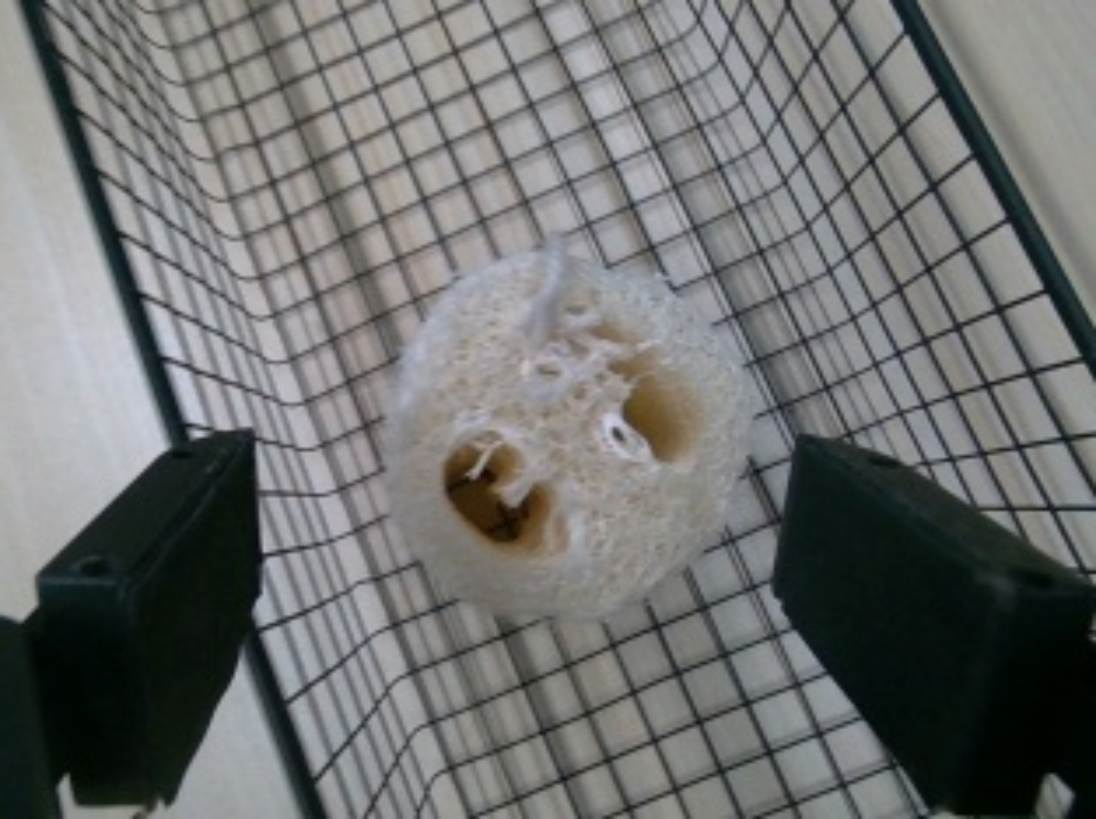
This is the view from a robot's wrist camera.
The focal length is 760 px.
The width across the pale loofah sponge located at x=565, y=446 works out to 5.7 centimeters.
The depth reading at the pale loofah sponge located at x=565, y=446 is 12.5 centimeters.
